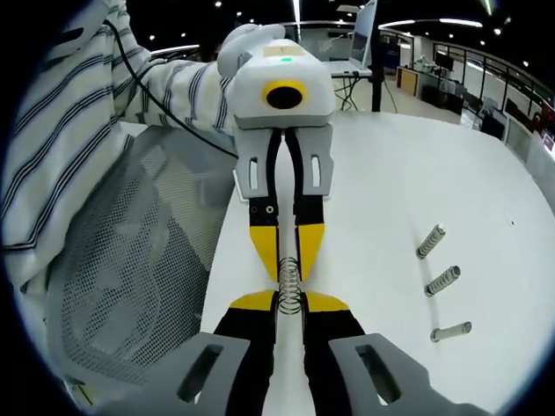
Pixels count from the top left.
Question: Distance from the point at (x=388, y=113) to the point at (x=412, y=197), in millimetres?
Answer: 417 mm

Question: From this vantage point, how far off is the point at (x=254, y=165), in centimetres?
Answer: 15 cm

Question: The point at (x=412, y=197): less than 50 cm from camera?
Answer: yes

